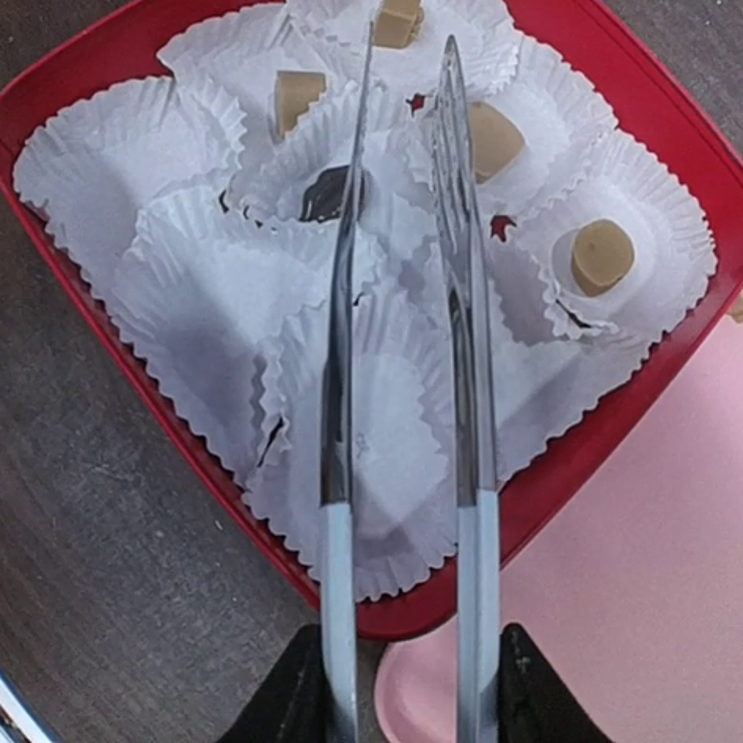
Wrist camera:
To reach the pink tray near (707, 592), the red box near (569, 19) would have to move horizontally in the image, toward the right.
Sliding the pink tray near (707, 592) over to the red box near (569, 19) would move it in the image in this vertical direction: up.
